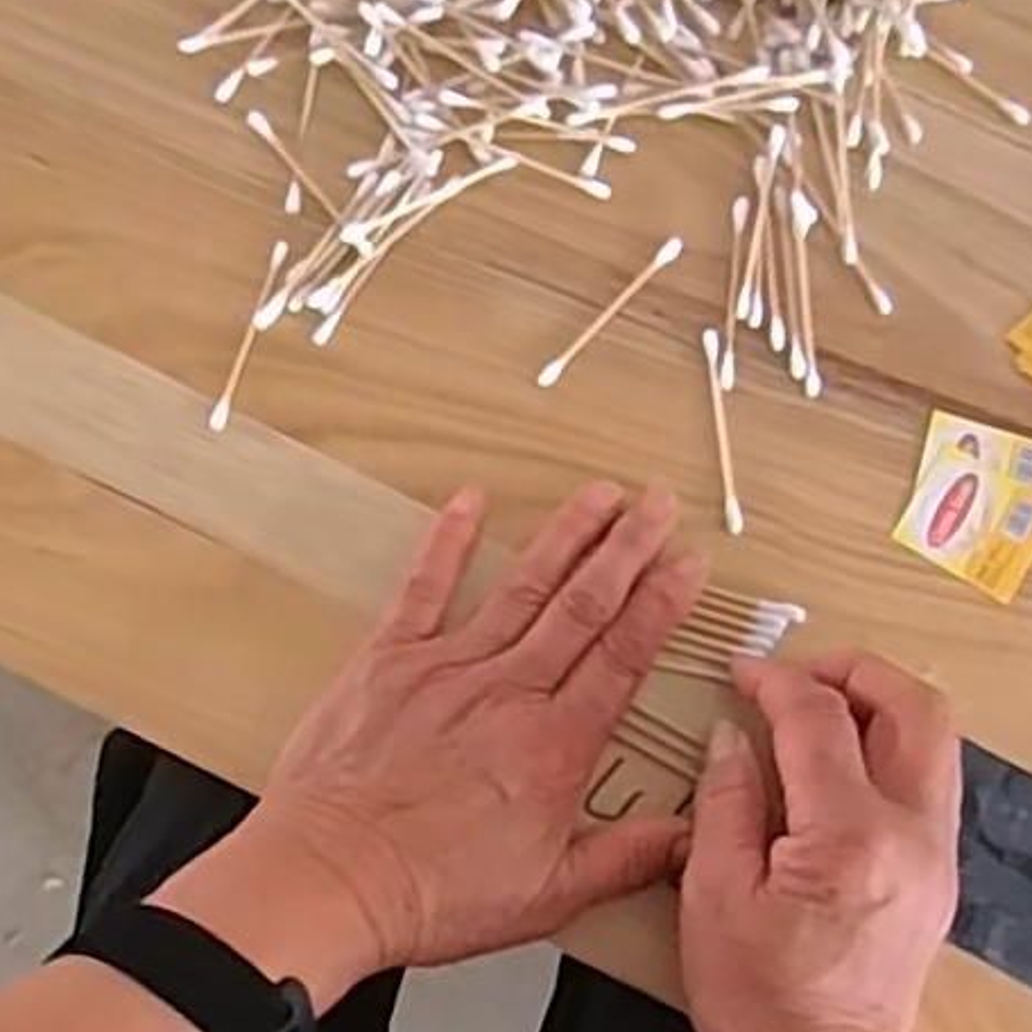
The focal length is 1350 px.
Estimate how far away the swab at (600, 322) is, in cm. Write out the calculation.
Edge pixels: (681, 239), (538, 388)
True size ~ 7.1 cm
Apparent size = sqrt((681 - 538)**2 + (388 - 239)**2) = 207 px
Depth = focal length * true size / apparent size = 1350 * 7.1 / 207 = 46.3 cm
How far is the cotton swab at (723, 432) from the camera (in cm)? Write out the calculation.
Edge pixels: (711, 329), (736, 537)
True size ~ 7.0 cm
Apparent size = sqrt((736 - 711)**2 + (537 - 329)**2) = 209 px
Depth = focal length * true size / apparent size = 1350 * 7.0 / 209 = 45.2 cm
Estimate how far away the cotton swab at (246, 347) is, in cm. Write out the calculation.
Edge pixels: (286, 241), (212, 433)
True size ~ 7.0 cm
Apparent size = sqrt((286 - 212)**2 + (433 - 241)**2) = 206 px
Depth = focal length * true size / apparent size = 1350 * 7.0 / 206 = 45.9 cm
